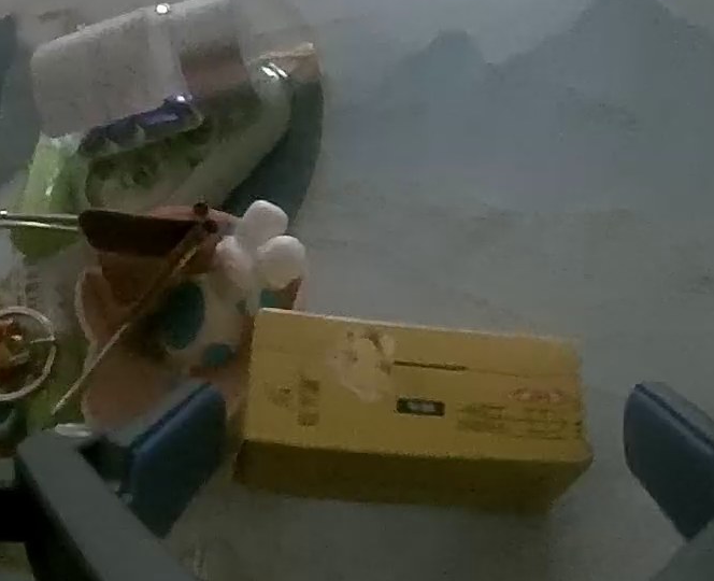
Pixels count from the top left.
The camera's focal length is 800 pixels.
Question: Depth-wise, how much farther is the surface at (x=236, y=312) than the surface at (x=308, y=411)? Give it in millimeters.
Answer: 46

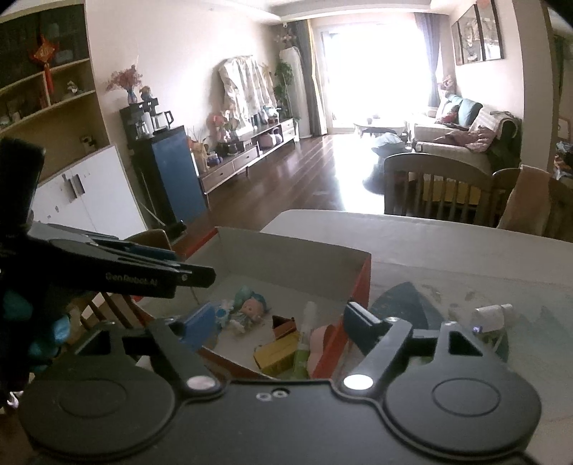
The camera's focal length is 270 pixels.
Question: Depth-wise, how much farther is the surface at (x=206, y=109) than the surface at (x=409, y=263)? Give it in millimeters.
Answer: 2263

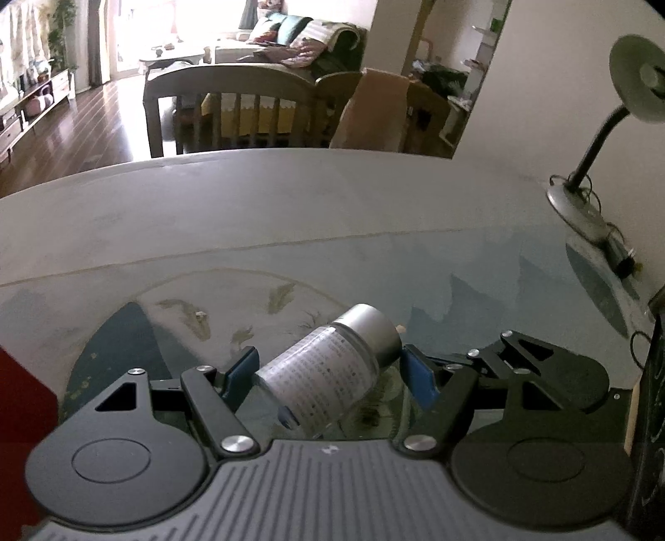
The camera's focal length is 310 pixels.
Question: Depth-wise, how much farther is the surface at (x=519, y=98) than the surface at (x=360, y=154)? Give it in millimeters.
Answer: 317

